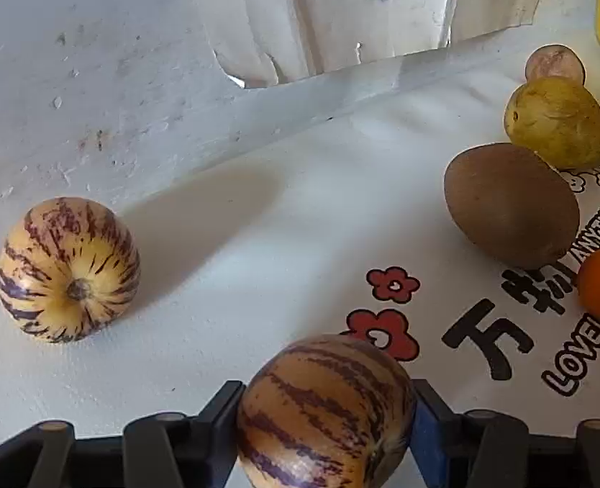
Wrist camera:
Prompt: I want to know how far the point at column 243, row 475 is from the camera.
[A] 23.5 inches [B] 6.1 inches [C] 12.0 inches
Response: B

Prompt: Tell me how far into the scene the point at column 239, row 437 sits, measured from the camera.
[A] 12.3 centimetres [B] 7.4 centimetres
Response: A

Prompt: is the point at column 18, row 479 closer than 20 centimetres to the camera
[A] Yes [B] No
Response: A

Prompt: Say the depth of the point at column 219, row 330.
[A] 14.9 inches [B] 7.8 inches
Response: B

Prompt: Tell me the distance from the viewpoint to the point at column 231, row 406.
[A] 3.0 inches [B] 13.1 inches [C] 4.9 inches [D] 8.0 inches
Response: C

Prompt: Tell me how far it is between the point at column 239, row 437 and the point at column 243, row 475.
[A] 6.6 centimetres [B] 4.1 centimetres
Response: B

